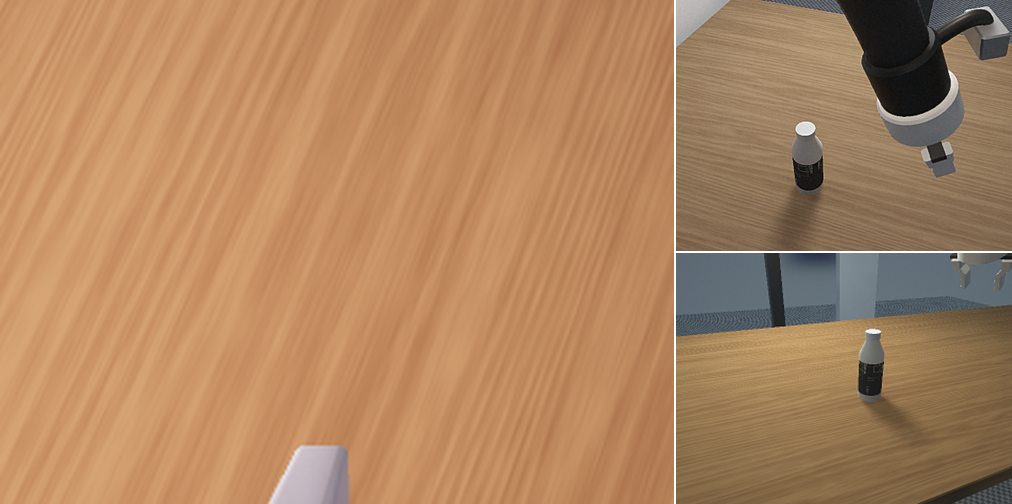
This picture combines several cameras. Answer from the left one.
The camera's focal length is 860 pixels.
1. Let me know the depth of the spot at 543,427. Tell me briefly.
Maybe 34.5 centimeters.
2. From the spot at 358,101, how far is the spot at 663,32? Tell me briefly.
Approximately 14.1 centimeters.
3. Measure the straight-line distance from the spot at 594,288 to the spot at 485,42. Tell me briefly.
Estimated: 12.0 centimeters.
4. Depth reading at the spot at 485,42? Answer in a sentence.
I'd estimate 37.7 centimeters.
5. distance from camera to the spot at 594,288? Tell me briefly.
Close to 35.3 centimeters.
